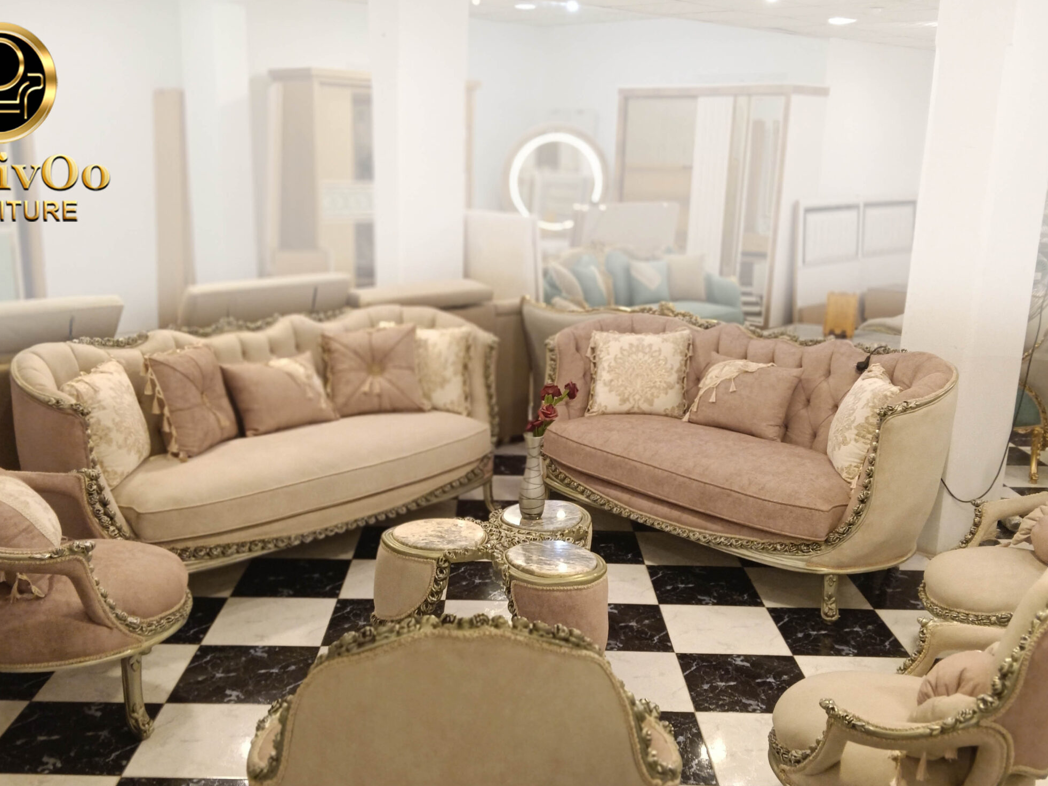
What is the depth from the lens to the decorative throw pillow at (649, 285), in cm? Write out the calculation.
Opposite edges: (649, 261), (649, 303)
Real size parallel to the image plane ≈ 36.1 cm
Size in pixels = 303 − 261 = 42 px
Focal length ≈ 1070 px
Distance = focal length × real size / size in pixels = 1070 × 36.1 / 42 = 919.7 cm
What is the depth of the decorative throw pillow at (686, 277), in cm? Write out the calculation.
Opposite edges: (686, 254), (686, 300)
Real size parallel to the image plane ≈ 37.2 cm
Size in pixels = 300 − 254 = 46 px
Distance = focal length × real size / size in pixels = 1070 × 37.2 / 46 = 865.3 cm
